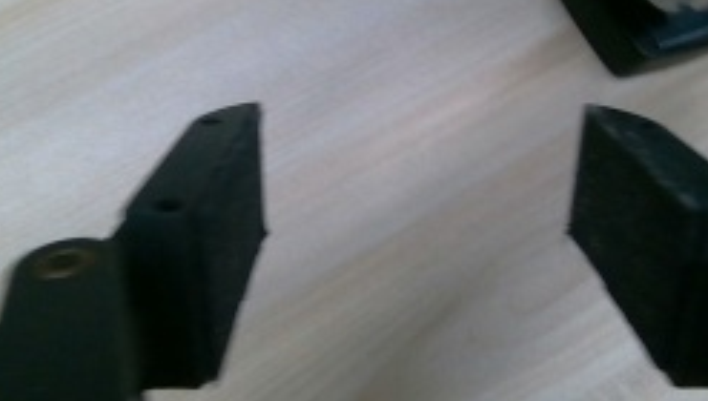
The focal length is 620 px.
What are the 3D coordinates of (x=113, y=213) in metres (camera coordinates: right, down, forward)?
(-0.067, 0.003, 0.176)

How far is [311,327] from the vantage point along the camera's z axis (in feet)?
0.561

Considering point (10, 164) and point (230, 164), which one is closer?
point (230, 164)

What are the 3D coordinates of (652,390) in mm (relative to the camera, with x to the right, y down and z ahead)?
(81, 52, 169)

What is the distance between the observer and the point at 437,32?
19.0 centimetres

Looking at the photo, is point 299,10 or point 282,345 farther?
point 299,10

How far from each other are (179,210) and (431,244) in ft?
0.356

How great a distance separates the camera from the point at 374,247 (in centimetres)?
17.6

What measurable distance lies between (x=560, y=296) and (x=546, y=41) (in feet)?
0.257

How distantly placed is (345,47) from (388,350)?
0.090 metres

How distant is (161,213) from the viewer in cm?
7.6

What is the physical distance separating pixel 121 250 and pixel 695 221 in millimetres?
71

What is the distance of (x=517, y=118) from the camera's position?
0.185m

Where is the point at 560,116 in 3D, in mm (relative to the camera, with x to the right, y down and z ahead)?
(63, -26, 185)

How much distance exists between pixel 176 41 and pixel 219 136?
105 mm

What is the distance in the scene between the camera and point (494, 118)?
184 millimetres

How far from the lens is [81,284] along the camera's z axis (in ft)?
0.235

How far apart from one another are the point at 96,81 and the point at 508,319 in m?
0.137

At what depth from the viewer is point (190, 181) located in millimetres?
83

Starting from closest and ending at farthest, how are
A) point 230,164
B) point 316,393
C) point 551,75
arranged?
point 230,164
point 316,393
point 551,75

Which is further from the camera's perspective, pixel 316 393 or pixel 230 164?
pixel 316 393

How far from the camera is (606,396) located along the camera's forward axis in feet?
0.554

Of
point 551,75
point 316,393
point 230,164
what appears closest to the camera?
point 230,164
